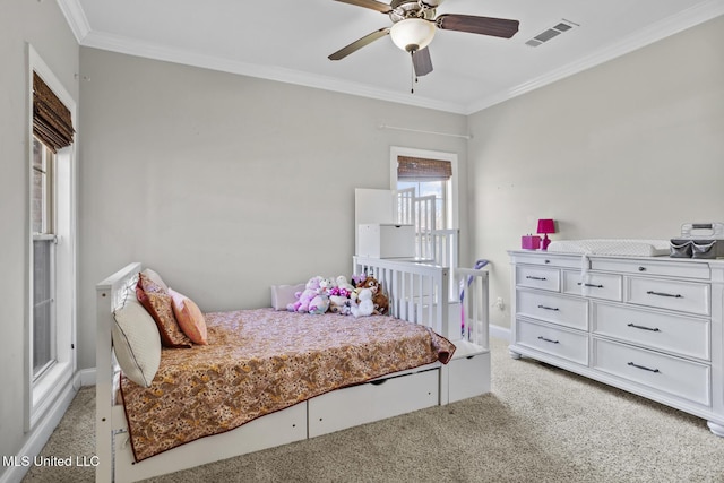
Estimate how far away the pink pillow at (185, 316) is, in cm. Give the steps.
Opposite edges: (174, 290), (197, 344)
Physical size ≈ 33.8 cm
Size in pixels = sqrt((197 - 174)^2 + (344 - 290)^2) = 59 px
Focal length ≈ 380 px
Distance from the camera = focal length * physical size / size in pixels = 380 * 33.8 / 59 = 217.7 cm
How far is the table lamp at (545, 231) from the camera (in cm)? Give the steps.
Opposite edges: (546, 218), (546, 250)
Physical size ≈ 28.5 cm
Size in pixels = 250 - 218 = 32 px
Distance from the camera = focal length * physical size / size in pixels = 380 * 28.5 / 32 = 338.4 cm
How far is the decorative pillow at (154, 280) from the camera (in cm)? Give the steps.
Opposite edges: (142, 270), (168, 289)
Physical size ≈ 22.8 cm
Size in pixels = sqrt((168 - 142)^2 + (289 - 270)^2) = 32 px
Distance from the camera = focal length * physical size / size in pixels = 380 * 22.8 / 32 = 270.8 cm
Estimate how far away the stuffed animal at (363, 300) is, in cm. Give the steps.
Opposite edges: (362, 288), (362, 316)
Physical size ≈ 22.1 cm
Size in pixels = 316 - 288 = 28 px
Distance from the camera = focal length * physical size / size in pixels = 380 * 22.1 / 28 = 299.9 cm
